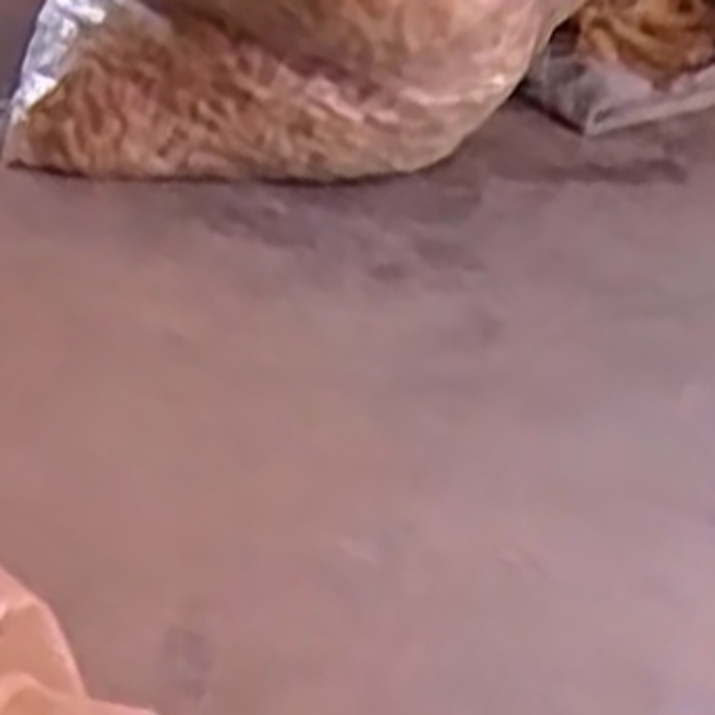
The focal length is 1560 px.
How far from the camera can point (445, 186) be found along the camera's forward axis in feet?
5.129

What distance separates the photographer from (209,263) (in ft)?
4.462

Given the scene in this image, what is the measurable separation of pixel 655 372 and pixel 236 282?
34.9cm

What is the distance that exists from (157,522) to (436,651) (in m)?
0.209

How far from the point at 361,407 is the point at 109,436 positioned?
18.2cm

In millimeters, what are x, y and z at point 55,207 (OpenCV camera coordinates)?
(-284, -141, 1455)

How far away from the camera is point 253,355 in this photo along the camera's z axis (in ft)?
3.891

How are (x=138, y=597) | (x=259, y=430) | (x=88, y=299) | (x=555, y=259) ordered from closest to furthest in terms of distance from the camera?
(x=138, y=597) → (x=259, y=430) → (x=88, y=299) → (x=555, y=259)

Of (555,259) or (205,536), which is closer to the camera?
(205,536)

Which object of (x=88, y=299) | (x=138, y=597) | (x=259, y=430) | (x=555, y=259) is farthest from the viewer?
(x=555, y=259)

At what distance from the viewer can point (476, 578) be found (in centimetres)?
101.5

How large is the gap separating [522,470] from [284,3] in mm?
497

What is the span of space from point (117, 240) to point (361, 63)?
0.872 ft

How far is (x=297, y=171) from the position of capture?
4.737ft

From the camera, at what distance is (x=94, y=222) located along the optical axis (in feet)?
4.715

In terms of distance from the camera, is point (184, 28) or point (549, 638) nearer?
point (549, 638)

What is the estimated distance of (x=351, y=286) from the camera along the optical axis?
1.330 metres

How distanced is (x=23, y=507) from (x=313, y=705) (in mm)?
267

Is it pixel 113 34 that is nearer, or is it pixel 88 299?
pixel 88 299

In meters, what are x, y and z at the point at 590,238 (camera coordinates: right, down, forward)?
(0.213, -0.108, 1.474)

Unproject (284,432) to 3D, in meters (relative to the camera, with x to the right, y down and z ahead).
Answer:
(-0.051, 0.053, 1.093)

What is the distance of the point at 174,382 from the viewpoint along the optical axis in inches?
45.54

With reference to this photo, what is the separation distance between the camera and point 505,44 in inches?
56.65
